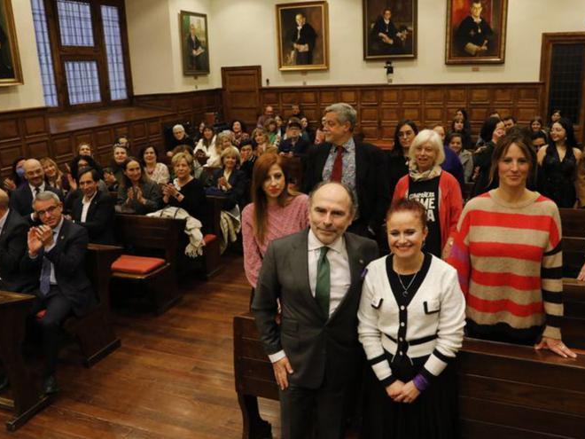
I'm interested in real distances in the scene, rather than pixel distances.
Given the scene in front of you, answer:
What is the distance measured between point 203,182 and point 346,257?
5215 mm

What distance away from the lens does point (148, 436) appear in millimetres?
3443

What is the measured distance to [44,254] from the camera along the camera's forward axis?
4.01 meters

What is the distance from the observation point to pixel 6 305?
11.6ft

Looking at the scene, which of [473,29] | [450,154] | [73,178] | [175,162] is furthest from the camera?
[473,29]

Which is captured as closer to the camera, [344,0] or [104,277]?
[104,277]

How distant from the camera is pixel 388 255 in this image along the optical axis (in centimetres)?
225

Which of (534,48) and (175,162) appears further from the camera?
(534,48)

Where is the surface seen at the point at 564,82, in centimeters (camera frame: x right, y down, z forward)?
(651, -329, 1208)

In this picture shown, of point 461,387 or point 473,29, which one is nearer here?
point 461,387

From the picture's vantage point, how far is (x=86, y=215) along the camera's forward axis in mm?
5159

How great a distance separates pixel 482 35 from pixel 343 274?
1195cm

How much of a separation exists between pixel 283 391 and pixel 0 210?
9.94 feet

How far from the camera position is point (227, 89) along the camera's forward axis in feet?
49.1

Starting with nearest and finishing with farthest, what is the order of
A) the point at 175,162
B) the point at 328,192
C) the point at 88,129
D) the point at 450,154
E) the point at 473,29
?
1. the point at 328,192
2. the point at 450,154
3. the point at 175,162
4. the point at 88,129
5. the point at 473,29

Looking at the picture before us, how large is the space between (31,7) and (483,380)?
33.9 ft

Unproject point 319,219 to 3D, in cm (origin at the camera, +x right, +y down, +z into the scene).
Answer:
(12, 0, 219)

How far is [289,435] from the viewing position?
93.8 inches

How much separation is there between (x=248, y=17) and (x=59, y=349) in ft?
38.4

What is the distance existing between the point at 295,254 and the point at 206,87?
13029 mm

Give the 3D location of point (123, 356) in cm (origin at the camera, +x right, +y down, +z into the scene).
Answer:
(-146, 118, 453)

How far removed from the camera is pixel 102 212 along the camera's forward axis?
5.10 meters

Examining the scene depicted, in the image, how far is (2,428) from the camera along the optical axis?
361 centimetres
